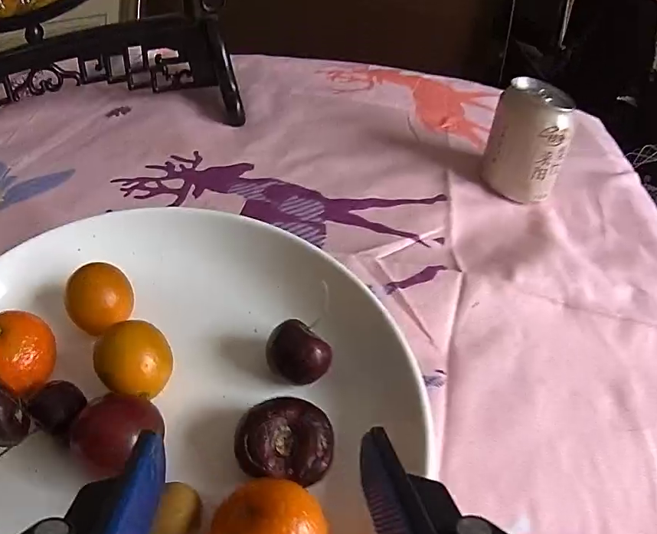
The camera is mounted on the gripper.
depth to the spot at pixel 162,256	25.1 cm
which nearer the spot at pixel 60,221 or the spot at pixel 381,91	the spot at pixel 60,221
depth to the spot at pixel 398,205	33.1 cm
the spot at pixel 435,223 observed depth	31.9 cm
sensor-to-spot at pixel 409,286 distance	26.6 cm
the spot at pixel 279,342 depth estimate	20.7 cm
